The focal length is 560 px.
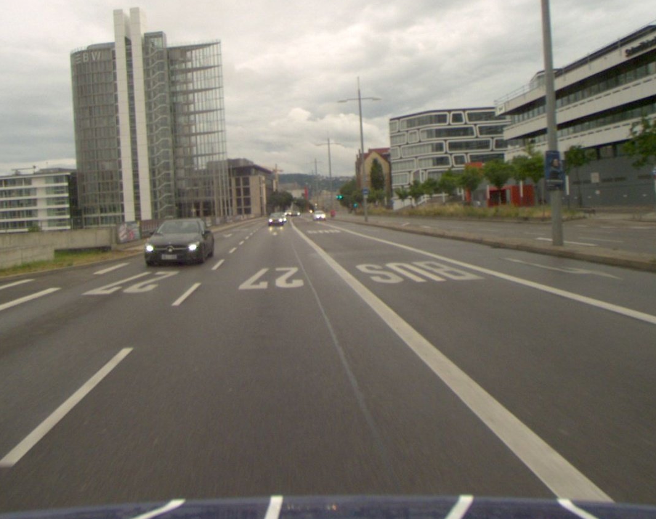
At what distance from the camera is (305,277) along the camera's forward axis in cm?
1407

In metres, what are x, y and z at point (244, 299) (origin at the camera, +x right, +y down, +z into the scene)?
(-1.64, 0.74, 10.56)

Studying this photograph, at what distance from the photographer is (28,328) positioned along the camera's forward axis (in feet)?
27.5

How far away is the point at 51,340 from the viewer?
295 inches

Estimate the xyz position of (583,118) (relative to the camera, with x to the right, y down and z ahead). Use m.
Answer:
(33.16, -18.99, 76.65)

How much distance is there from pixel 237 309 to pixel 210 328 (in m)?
1.69

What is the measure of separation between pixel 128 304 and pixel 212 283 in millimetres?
3034

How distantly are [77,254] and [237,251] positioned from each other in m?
7.27

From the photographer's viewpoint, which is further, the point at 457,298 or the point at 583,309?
the point at 457,298

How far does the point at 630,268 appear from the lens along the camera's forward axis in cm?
1293

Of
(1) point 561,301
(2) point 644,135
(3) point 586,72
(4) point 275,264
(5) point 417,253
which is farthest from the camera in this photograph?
(3) point 586,72

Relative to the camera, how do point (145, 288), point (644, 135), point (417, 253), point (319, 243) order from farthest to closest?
point (644, 135) > point (319, 243) > point (417, 253) > point (145, 288)

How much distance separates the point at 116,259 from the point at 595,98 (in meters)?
67.1

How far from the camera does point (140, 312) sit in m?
9.50

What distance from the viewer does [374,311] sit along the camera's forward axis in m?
9.25

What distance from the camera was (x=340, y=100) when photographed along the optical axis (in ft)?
182

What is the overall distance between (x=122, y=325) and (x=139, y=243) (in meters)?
18.9

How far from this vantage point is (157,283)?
526 inches

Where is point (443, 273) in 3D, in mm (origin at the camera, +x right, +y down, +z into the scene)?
(2651, 302, 13876)

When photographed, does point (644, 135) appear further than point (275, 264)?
Yes

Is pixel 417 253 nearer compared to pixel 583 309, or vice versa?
pixel 583 309

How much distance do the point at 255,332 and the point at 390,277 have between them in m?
6.08

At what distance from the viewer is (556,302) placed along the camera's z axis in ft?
31.8
